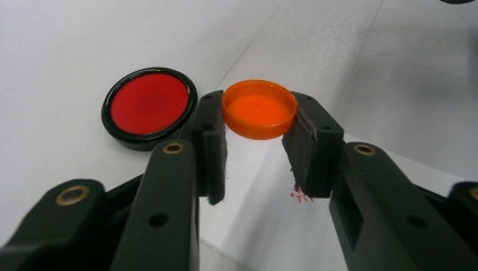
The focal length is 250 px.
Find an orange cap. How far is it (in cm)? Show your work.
Pixel: (259, 107)
Edges: (223, 109), (297, 109)
Size in pixels = 297 - 223 = 74 px
Real size ~ 2.6 cm
Distance from the camera = focal length * real size / size in pixels = 250 * 2.6 / 74 = 8.8 cm
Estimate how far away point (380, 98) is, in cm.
19.0
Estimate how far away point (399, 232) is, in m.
0.047
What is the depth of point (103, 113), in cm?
17.1
